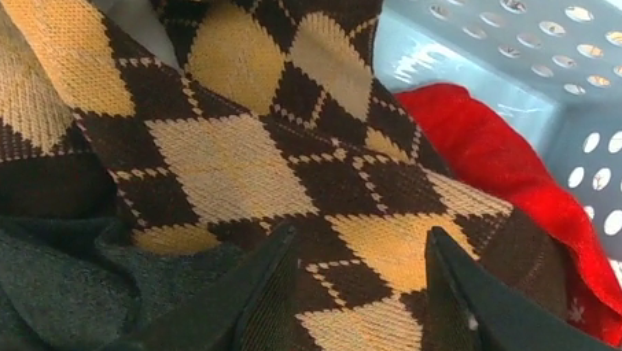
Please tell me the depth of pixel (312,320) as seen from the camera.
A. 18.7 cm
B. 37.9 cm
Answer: A
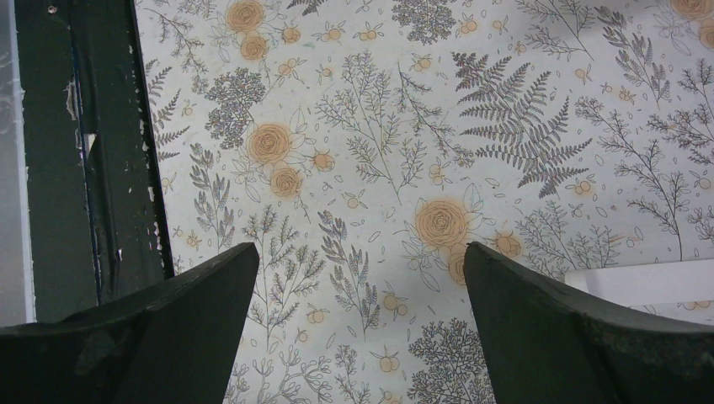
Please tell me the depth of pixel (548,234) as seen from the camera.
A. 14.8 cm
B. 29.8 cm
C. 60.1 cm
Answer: B
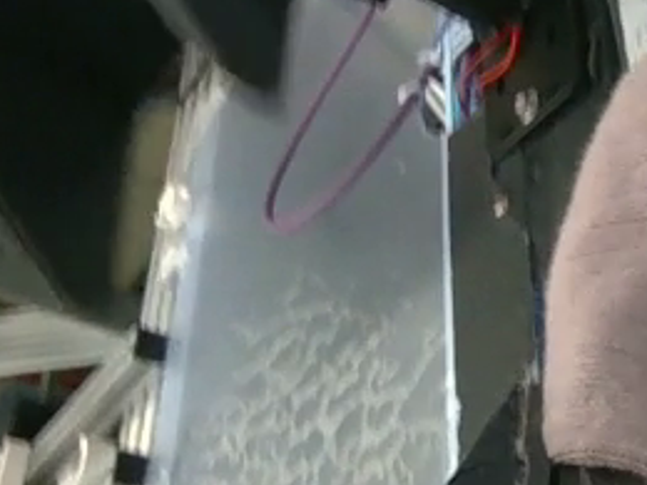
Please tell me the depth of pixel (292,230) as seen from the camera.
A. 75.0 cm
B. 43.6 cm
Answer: A
